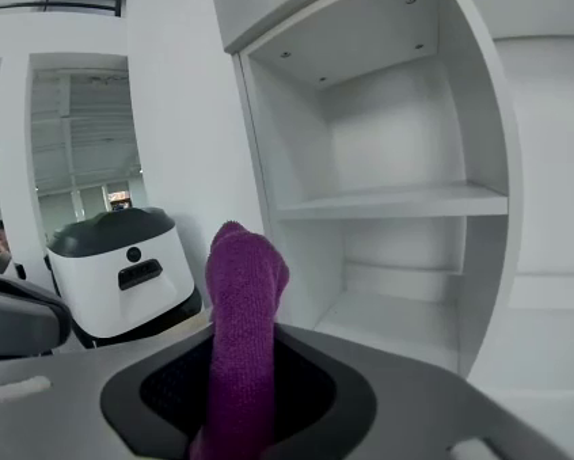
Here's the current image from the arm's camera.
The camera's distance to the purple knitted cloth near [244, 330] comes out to 0.07 m.
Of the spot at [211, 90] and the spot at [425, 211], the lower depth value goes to the spot at [425, 211].
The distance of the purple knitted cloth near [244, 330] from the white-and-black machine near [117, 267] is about 0.70 m.
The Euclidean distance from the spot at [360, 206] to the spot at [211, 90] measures 0.69 m.
